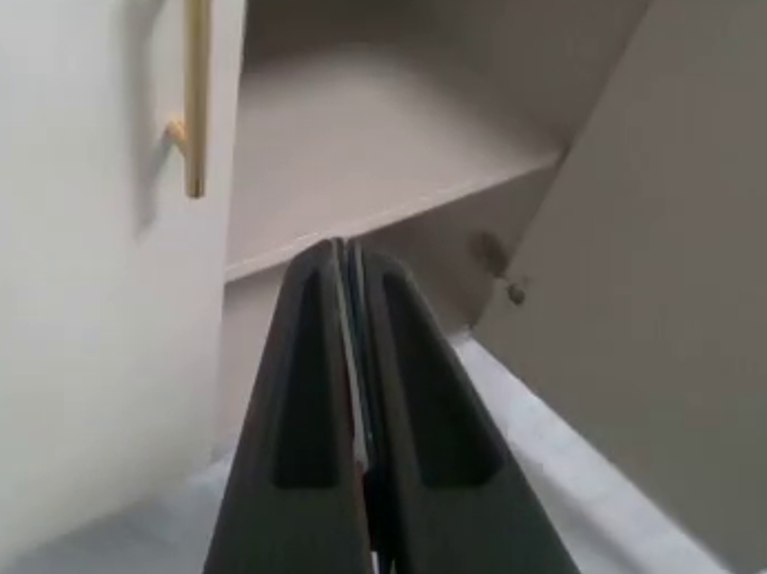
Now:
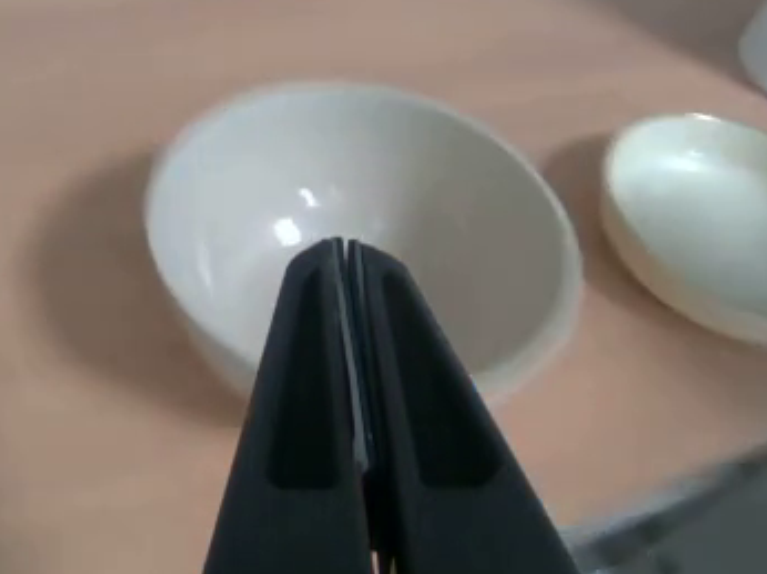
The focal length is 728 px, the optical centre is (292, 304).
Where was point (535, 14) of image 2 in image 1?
out of view
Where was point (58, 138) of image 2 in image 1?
out of view
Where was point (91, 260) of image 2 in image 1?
out of view
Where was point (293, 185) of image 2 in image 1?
out of view
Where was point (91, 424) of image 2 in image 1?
out of view
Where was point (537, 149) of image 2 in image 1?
out of view
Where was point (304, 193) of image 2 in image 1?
out of view
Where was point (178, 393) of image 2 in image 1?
out of view
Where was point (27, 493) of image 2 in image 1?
out of view
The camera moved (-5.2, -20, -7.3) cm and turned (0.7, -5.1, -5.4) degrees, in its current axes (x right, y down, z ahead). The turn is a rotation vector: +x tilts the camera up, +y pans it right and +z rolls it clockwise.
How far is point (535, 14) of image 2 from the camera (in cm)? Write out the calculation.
Same point in image 1: out of view, so can't triangulate
Depth by eye ~ 48.1 cm
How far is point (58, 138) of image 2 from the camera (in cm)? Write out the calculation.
Same point in image 1: out of view, so can't triangulate
Depth by eye ~ 34.6 cm
